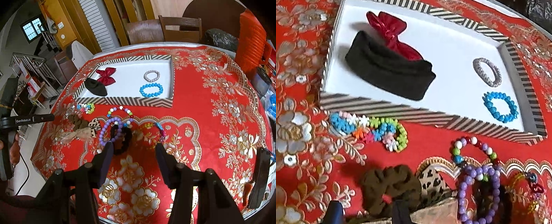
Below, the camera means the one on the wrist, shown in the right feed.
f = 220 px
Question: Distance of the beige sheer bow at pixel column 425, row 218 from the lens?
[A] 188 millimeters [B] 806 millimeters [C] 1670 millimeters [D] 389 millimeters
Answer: A

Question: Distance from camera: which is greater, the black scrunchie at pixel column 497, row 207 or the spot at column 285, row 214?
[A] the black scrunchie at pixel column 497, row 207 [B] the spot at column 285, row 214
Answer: A

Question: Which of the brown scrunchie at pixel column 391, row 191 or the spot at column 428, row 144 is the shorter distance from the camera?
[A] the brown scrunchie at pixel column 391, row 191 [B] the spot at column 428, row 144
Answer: A

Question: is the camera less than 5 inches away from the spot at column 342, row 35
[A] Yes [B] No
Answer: B

